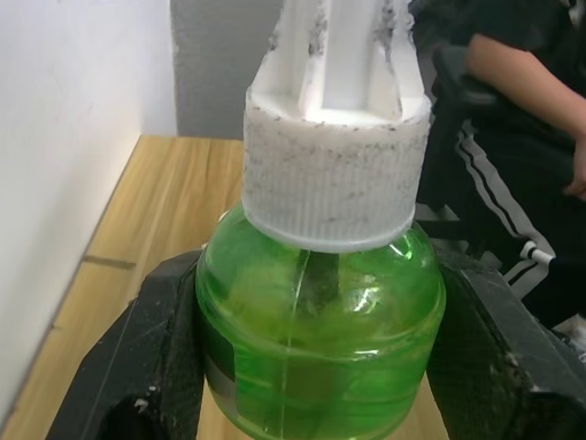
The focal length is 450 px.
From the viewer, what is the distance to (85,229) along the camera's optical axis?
0.382 m

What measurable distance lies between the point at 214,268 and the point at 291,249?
0.014 metres

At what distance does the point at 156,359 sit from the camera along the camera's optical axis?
60 mm

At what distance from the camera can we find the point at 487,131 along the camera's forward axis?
2.819ft

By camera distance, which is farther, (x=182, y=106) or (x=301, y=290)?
(x=182, y=106)

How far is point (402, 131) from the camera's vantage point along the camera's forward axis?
5.6cm

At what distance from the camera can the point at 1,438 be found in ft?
0.830

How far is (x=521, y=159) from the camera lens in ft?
2.682

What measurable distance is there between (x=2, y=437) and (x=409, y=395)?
0.277 m

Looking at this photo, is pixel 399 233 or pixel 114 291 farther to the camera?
pixel 114 291

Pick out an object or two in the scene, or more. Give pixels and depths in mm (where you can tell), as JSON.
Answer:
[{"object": "seated person", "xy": [549, 123]}, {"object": "green liquid bottle", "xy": [320, 342], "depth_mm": 65}]

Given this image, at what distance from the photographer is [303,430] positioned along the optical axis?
0.073m

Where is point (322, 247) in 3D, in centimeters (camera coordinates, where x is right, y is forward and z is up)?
(0.4, 6.1, -0.4)

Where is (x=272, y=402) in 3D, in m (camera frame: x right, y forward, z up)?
(-0.003, 0.071, -0.029)

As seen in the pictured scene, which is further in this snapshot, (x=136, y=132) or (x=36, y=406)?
(x=136, y=132)

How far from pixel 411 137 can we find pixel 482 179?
875 mm

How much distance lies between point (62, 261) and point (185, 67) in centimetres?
45.9

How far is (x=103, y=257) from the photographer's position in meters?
0.375
